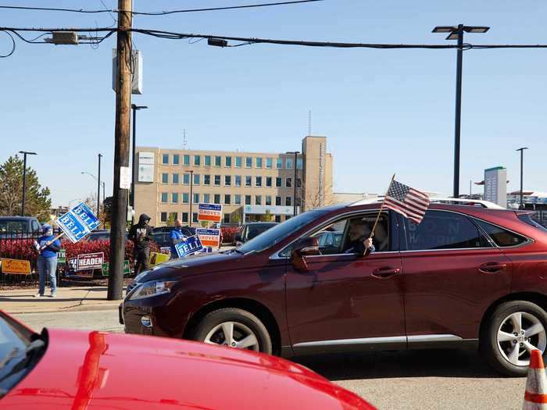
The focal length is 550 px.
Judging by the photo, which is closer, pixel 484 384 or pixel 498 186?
pixel 484 384

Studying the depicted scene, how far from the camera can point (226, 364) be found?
7.95 feet

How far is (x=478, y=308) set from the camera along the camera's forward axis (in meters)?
5.71

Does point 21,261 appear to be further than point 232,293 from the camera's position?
Yes

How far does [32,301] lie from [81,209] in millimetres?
2480

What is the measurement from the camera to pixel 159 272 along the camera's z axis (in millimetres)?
5543

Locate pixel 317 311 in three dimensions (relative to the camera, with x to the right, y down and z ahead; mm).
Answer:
(436, 1058, 5422)

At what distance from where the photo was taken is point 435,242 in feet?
19.4

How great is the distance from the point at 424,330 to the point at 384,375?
0.68 m

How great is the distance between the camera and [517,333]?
226 inches

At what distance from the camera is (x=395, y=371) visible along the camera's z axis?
6.01m

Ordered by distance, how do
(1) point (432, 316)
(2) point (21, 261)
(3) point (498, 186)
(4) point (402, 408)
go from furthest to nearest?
(3) point (498, 186) → (2) point (21, 261) → (1) point (432, 316) → (4) point (402, 408)

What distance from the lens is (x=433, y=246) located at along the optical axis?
5.87 metres

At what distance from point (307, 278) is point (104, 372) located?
3.54 metres

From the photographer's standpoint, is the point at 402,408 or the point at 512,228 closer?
the point at 402,408

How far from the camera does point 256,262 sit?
17.9 ft

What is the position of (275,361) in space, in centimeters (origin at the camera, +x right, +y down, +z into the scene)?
(1, 78, 273)

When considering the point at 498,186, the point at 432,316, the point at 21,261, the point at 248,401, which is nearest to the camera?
the point at 248,401

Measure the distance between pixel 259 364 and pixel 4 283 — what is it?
14.3m

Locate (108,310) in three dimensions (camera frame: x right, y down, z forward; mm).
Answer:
(-3405, 2173, 11305)

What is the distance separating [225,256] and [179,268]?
50cm

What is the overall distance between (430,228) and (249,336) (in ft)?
7.51

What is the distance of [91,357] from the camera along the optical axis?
2.20 metres
